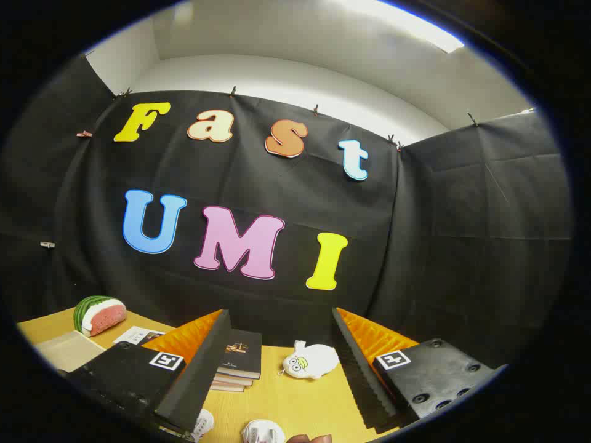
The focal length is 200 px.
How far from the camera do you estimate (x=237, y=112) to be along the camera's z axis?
89.5 cm

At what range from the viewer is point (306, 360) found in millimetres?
472

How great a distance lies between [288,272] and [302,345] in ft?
1.236

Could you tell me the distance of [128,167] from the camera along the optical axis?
729 mm

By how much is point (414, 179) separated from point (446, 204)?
11.46 inches

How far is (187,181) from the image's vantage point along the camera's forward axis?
803 mm

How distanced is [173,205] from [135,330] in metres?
0.627

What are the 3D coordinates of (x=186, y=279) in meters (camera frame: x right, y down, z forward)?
(-0.465, 0.285, 0.745)

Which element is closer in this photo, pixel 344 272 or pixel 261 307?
pixel 261 307

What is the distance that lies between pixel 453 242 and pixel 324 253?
25.58 inches

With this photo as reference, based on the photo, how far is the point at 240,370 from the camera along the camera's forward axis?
0.350 m

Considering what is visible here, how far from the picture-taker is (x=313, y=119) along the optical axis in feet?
3.296

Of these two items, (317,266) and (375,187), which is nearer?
(317,266)

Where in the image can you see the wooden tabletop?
(278, 399)

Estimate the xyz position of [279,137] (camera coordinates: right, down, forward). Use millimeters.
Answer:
(-74, -487, 936)

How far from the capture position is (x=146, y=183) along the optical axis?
75.1 centimetres

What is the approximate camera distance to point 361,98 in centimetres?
145.7
